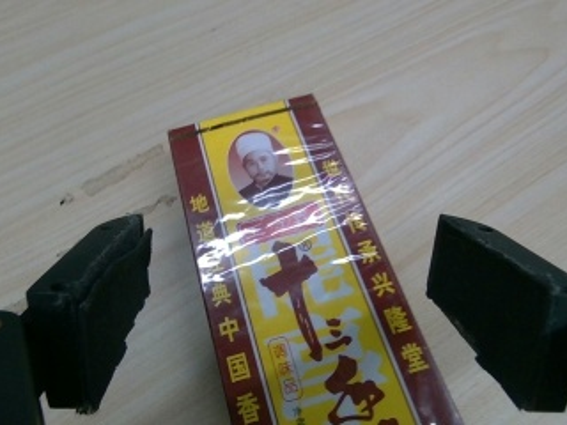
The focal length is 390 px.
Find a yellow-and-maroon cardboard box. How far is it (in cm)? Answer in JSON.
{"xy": [325, 355], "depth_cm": 10.9}
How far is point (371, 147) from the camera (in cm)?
16.8
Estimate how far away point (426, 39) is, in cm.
19.4
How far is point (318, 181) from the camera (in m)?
0.13
